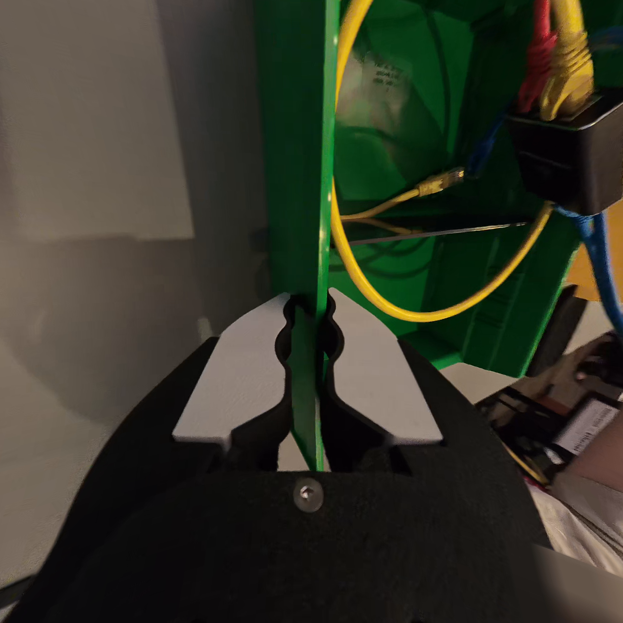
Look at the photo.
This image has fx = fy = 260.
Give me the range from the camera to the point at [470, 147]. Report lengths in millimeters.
221 millimeters
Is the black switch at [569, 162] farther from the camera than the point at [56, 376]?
no
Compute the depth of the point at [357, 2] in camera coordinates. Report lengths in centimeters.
9.1 centimeters
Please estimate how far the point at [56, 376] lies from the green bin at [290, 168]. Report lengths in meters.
0.184 meters
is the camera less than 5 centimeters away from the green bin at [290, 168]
no
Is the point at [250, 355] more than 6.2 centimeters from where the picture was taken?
yes
